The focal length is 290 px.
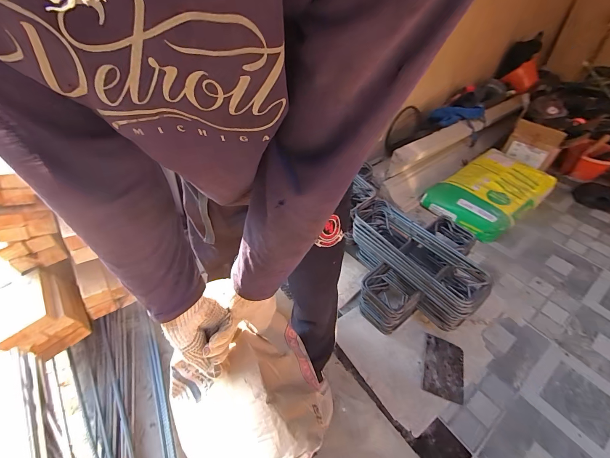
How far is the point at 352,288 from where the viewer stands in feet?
3.73

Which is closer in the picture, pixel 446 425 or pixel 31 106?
pixel 31 106

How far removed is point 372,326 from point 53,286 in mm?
1089

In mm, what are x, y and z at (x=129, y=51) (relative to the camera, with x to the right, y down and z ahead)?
(-104, -105, 170)

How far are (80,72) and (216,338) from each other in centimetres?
34.1

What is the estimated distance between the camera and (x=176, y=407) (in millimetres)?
542

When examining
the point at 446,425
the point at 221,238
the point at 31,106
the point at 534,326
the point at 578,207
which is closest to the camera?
the point at 31,106

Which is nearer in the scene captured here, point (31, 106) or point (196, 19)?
point (196, 19)

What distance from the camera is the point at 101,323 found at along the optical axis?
1.08 meters

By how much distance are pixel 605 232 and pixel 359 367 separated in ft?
4.92

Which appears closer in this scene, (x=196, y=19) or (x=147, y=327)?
(x=196, y=19)

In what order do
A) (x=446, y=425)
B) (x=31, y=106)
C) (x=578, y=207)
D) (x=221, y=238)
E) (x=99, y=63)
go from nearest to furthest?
(x=99, y=63) < (x=31, y=106) < (x=221, y=238) < (x=446, y=425) < (x=578, y=207)

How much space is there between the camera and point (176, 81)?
18.7 cm

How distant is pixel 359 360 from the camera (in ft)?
3.16

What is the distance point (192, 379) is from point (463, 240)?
3.124ft

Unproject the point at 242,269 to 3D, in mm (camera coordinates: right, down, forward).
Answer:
(-90, 57, 410)

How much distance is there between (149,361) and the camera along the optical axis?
3.213 feet

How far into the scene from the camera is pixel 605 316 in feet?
3.68

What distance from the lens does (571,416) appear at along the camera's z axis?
2.907 feet

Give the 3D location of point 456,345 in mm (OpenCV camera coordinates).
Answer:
(522, 402, 988)

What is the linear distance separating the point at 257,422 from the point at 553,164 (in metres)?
2.14

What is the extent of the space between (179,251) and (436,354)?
931mm

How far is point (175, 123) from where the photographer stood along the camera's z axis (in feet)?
0.74
